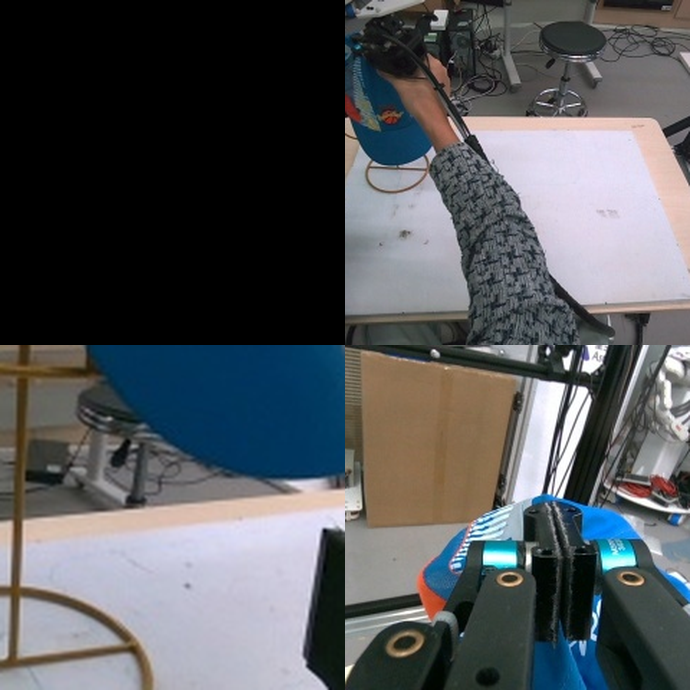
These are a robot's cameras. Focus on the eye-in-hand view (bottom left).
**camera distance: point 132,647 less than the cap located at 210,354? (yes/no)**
No

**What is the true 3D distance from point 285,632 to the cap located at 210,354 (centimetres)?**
About 27.8cm, straight-line.

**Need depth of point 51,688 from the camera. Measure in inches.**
Roughly 12.7in from the viewpoint.

